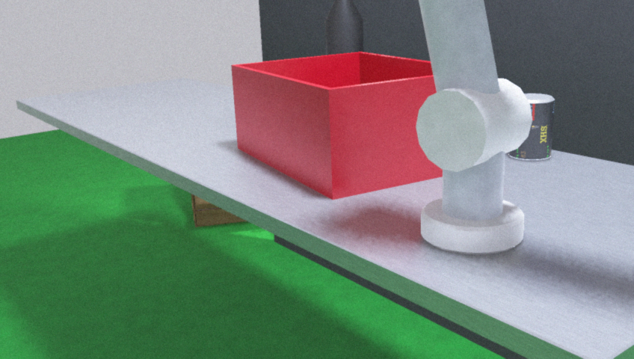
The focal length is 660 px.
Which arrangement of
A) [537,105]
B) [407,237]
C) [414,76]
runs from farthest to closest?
[414,76] > [537,105] > [407,237]

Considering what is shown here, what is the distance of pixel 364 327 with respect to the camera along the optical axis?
2114 millimetres

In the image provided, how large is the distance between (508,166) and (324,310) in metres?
1.23

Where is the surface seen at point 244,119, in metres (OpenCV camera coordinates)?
(-0.143, -0.118, 1.288)

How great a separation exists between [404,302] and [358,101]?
1368 mm

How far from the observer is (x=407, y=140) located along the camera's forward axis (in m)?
1.05

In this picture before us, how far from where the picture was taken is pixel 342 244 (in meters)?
0.84

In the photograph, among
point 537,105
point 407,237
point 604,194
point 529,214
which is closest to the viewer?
point 407,237

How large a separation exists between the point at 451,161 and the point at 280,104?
42.0cm

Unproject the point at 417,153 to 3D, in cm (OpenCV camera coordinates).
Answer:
(16.3, -4.2, 106.4)

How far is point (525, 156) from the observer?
116.2cm

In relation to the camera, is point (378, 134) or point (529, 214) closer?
point (529, 214)

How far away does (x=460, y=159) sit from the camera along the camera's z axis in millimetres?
768

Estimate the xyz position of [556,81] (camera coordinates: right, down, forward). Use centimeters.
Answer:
(58.0, -23.6, 159.3)

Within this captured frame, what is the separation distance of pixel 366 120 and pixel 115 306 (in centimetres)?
163.6

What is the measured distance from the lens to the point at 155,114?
174.3 centimetres

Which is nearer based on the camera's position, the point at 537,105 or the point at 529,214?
the point at 529,214

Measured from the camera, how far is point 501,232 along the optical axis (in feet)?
2.57

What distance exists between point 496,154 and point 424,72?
47.3 cm

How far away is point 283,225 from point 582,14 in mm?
974

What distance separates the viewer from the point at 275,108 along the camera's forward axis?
114.3cm

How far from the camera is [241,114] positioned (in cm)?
129.5

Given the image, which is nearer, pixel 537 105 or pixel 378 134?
pixel 378 134
